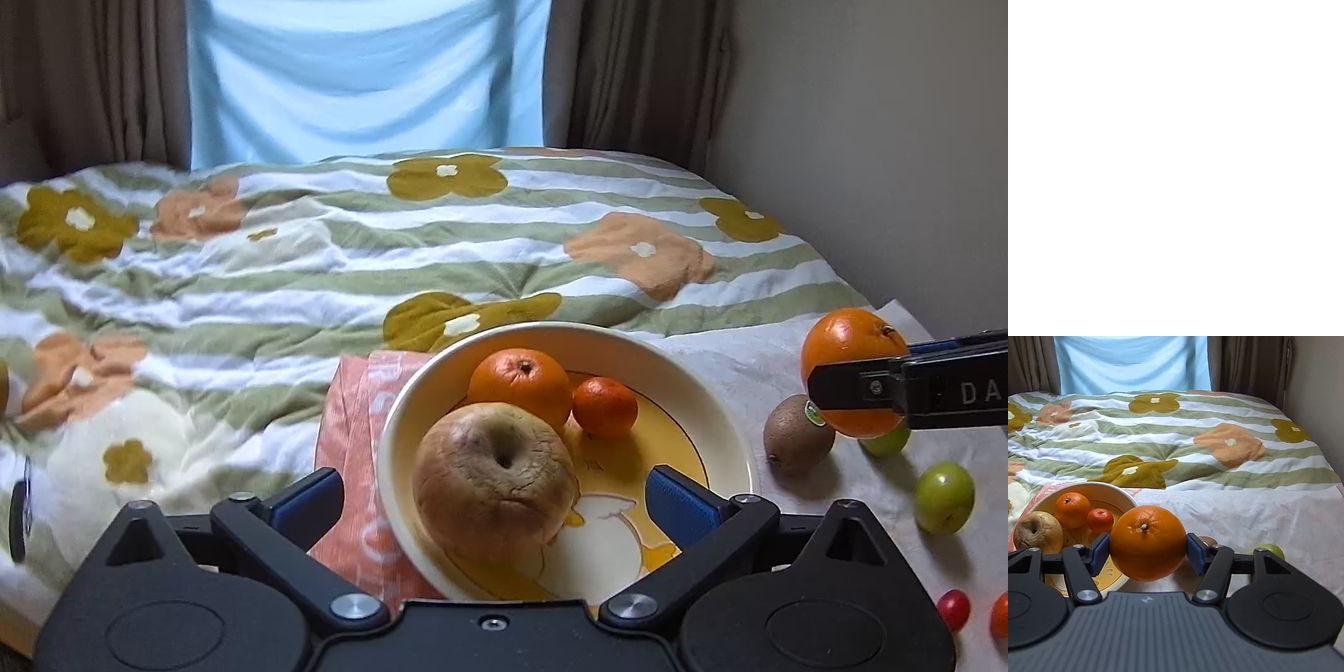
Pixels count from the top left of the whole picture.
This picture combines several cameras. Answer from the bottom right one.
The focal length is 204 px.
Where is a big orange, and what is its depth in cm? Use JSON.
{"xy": [1148, 543], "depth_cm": 11.8}
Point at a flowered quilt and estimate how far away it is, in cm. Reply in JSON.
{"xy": [1143, 438], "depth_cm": 78.8}
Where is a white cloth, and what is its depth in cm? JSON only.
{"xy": [1266, 517], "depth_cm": 28.5}
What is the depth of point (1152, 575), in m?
0.120
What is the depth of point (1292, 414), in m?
1.003
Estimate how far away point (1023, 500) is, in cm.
62.4
